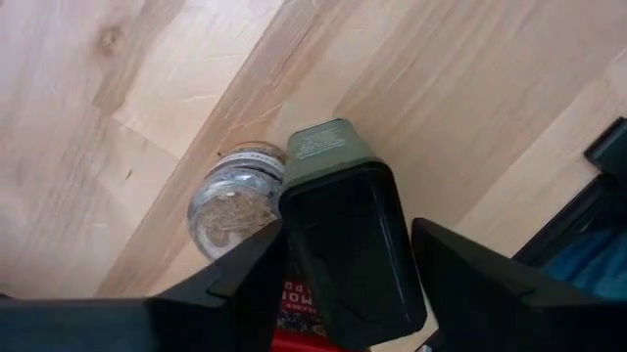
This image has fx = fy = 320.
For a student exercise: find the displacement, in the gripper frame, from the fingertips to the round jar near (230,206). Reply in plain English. Looks like 4.0 centimeters to the left, 0.9 centimeters up and 0.3 centimeters forward.
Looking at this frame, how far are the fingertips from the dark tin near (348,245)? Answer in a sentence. The gap is 2.4 centimeters.
